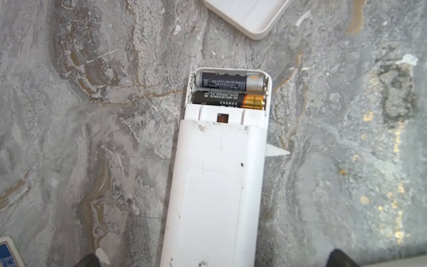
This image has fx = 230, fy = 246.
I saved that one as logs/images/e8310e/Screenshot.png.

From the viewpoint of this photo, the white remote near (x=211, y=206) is 5.2 inches away.
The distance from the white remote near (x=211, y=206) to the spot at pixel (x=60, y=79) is 6.0 inches.
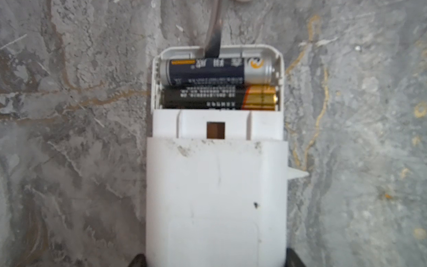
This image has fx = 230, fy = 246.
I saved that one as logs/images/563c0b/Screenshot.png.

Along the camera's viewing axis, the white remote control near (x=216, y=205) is 3.2 inches out.
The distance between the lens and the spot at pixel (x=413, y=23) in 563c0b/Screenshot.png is 3.6 inches.
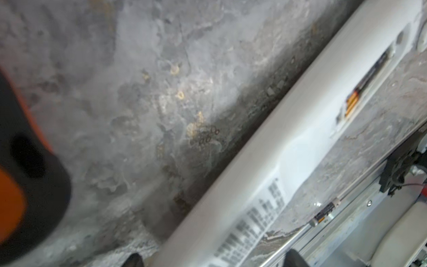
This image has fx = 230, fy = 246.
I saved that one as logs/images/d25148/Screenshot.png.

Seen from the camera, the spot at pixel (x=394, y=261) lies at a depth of 23.6 inches.
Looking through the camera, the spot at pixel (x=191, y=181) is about 4.4 inches away.
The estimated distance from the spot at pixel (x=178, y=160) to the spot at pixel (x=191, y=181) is 0.6 inches.
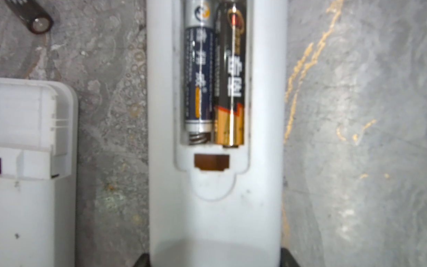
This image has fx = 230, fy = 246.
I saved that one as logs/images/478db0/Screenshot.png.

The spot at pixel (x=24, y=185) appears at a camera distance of 3.5 inches.
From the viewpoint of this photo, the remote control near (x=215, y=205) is 3.1 inches away.
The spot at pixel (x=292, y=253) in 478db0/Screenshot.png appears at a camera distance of 3.8 inches.
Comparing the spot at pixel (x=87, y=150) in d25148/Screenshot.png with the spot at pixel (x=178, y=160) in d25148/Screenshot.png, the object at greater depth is the spot at pixel (x=178, y=160) in d25148/Screenshot.png.
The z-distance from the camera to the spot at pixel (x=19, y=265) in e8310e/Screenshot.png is 6.5 inches.
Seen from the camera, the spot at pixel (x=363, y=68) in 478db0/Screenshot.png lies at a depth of 3.5 inches.
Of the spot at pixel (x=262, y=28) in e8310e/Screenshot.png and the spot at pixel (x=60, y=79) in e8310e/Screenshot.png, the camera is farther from the spot at pixel (x=60, y=79) in e8310e/Screenshot.png.
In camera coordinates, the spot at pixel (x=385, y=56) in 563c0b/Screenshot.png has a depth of 3.7 inches.
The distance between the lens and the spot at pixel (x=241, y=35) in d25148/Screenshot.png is 3.6 inches.
